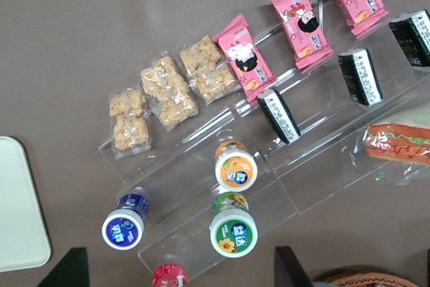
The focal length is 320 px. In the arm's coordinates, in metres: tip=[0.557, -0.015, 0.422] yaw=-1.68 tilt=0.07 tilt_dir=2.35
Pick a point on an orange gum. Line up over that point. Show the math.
Orange gum: pixel (235, 167)
Going straight down, the gripper lands at: (210, 126)
Gap right in the image ≈ 0.038 m
Gap up in the image ≈ -0.031 m
Image right, in the arm's axes = (cos(yaw), sin(yaw)) = (cos(-1.68), sin(-1.68)) = (-0.109, -0.994)
Image up, in the arm's axes = (-sin(yaw), cos(yaw)) = (0.994, -0.109)
Move = gap right * image right + gap up * image up = 0.038 * (-0.109, -0.994) + (-0.031) * (0.994, -0.109) = (-0.035, -0.034) m
New position = tip + move = (0.557, -0.015) + (-0.035, -0.034) = (0.522, -0.049) m
Distance to move = sqrt((-0.035)^2 + (-0.034)^2) = 0.049 m
Lined up before moving (within 0.02 m)? 0.049 >= 0.02, so no
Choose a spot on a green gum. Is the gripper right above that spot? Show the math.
Green gum: pixel (233, 227)
Going straight down, the gripper lands at: (210, 126)
Gap right in the image ≈ 0.033 m
Gap up in the image ≈ -0.087 m
Image right, in the arm's axes = (cos(yaw), sin(yaw)) = (cos(-1.68), sin(-1.68)) = (-0.109, -0.994)
Image up, in the arm's axes = (-sin(yaw), cos(yaw)) = (0.994, -0.109)
Move = gap right * image right + gap up * image up = 0.033 * (-0.109, -0.994) + (-0.087) * (0.994, -0.109) = (-0.090, -0.023) m
New position = tip + move = (0.557, -0.015) + (-0.090, -0.023) = (0.467, -0.038) m
Distance to move = sqrt((-0.090)^2 + (-0.023)^2) = 0.093 m
Lined up (within 0.02 m)? 0.093 >= 0.02, so no
